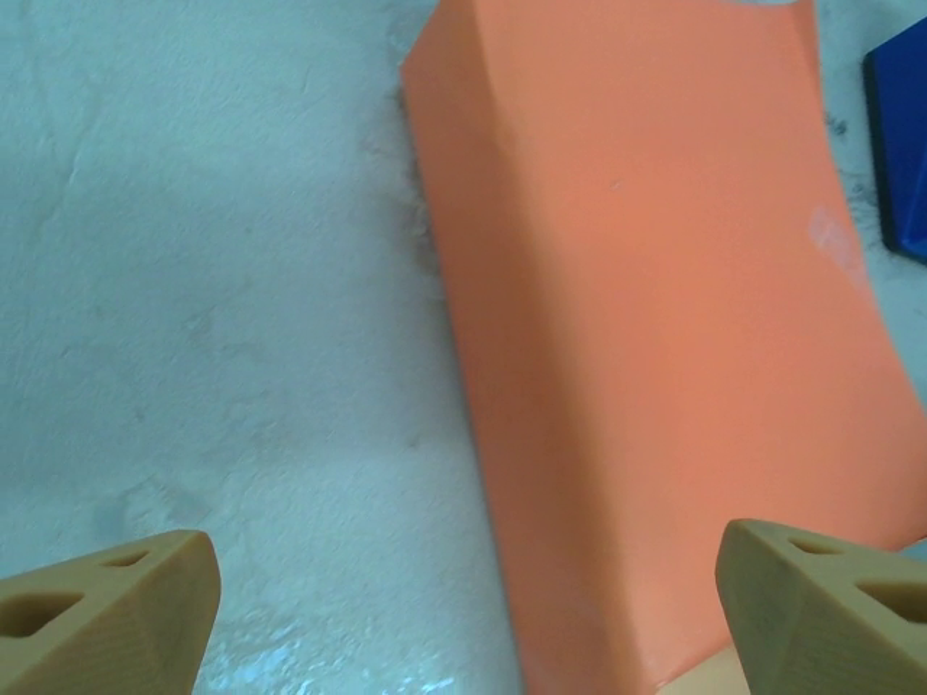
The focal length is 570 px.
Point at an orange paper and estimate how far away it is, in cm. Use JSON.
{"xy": [681, 361], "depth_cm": 16.7}
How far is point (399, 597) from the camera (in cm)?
18.7
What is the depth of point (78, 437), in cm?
15.9
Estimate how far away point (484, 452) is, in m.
0.201
